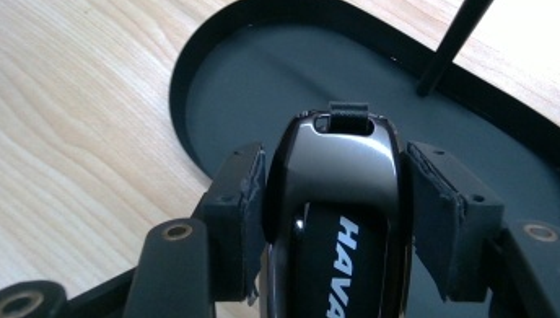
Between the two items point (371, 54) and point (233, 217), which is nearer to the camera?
point (233, 217)

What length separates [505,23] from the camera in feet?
0.85

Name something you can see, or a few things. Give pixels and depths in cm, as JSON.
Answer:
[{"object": "car key", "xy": [336, 199], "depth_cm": 8.1}, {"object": "black tray", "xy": [230, 77], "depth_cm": 26.6}]

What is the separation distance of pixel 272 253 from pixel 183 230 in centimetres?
2.7

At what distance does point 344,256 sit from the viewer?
80 mm

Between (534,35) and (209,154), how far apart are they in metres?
0.26

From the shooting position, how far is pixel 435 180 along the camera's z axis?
0.249 feet

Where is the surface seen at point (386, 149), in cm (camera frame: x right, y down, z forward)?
(2.7, -0.2, 8.7)

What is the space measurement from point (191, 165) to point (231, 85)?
0.215ft

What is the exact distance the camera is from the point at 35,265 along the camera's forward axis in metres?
0.24

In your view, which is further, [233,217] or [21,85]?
[21,85]

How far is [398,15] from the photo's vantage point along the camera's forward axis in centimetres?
27.1

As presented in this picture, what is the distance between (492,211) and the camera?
6.3 centimetres

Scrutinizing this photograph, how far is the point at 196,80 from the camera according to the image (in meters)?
0.27

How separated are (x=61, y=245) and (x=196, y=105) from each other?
12.8cm

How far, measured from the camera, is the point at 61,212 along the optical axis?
249 millimetres

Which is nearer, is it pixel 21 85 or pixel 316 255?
pixel 316 255

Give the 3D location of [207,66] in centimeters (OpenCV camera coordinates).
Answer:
(-5.4, -7.0, 27.0)
